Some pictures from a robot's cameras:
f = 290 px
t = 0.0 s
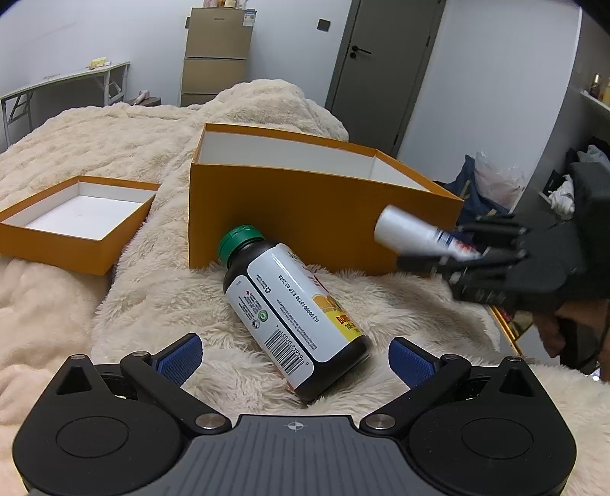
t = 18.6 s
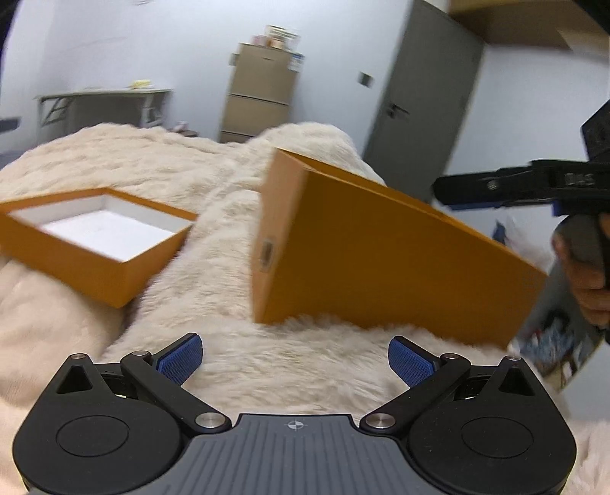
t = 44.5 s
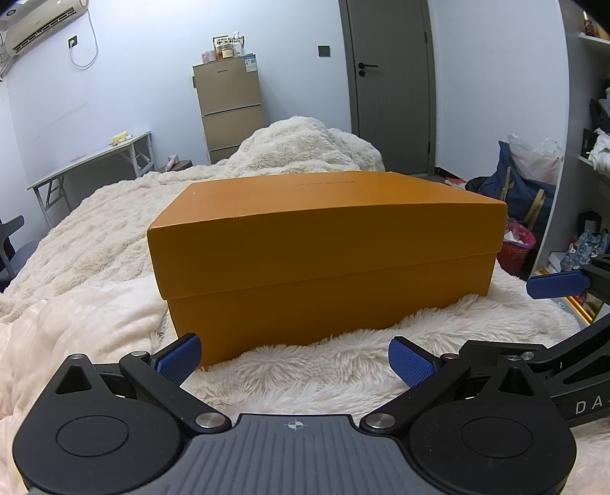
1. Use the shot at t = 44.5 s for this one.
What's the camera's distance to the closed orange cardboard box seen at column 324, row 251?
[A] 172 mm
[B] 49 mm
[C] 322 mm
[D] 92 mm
[A]
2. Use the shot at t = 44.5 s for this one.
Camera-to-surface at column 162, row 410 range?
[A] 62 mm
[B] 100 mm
[A]
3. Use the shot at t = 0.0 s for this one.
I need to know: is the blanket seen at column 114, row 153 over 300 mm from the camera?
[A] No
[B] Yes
[B]
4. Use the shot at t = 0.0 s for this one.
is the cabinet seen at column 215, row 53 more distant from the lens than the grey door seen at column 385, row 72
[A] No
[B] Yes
[A]
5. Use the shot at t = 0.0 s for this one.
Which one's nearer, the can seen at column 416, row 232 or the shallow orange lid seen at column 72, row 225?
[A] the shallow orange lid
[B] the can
[B]
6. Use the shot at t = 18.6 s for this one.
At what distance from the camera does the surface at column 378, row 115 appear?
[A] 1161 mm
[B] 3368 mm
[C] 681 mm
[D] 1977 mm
[D]
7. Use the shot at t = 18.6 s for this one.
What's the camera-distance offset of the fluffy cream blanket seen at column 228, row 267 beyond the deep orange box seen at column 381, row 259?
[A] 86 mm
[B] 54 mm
[A]
